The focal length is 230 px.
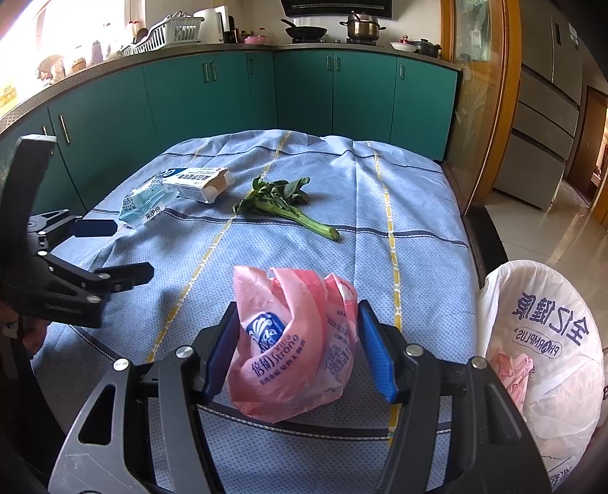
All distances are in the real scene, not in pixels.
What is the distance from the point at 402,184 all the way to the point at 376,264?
14.1 centimetres

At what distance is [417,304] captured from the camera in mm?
152

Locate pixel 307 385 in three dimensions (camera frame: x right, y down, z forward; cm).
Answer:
(0.3, 5.8, 8.5)

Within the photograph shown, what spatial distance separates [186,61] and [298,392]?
1.082 metres

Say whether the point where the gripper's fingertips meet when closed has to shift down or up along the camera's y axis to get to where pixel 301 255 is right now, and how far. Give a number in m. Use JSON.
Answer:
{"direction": "up", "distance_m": 0.029}

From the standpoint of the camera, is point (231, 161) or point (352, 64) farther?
point (352, 64)

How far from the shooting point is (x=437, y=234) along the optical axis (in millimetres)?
201

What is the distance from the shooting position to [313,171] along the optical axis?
0.297 m

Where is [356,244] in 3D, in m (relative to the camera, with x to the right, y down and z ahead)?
(0.047, -0.002, 0.195)

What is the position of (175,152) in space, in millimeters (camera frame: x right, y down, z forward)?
(-236, -177, 371)

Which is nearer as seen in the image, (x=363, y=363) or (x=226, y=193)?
(x=363, y=363)

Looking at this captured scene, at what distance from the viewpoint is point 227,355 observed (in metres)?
0.086

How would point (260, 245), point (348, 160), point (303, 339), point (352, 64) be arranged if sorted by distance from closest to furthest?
point (303, 339)
point (260, 245)
point (348, 160)
point (352, 64)

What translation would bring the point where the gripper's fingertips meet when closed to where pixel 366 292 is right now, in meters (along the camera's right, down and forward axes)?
(0.046, -0.003, 0.033)

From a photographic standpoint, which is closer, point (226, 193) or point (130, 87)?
point (226, 193)

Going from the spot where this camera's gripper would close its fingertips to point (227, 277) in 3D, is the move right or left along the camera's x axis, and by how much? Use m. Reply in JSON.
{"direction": "left", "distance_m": 0.058}

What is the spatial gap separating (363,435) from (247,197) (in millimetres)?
210

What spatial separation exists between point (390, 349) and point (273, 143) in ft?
1.118

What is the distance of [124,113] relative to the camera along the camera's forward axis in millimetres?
491

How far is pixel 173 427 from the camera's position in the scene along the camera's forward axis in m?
0.040

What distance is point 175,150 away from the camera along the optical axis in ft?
1.236

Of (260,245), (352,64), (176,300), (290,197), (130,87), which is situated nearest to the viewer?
(176,300)

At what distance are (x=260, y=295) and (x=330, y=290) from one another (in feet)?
0.111

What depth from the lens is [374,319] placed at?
9.8 cm

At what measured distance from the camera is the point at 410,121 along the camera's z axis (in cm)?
129.6

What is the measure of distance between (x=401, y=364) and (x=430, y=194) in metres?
0.239

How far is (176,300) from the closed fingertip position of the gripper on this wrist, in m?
0.100
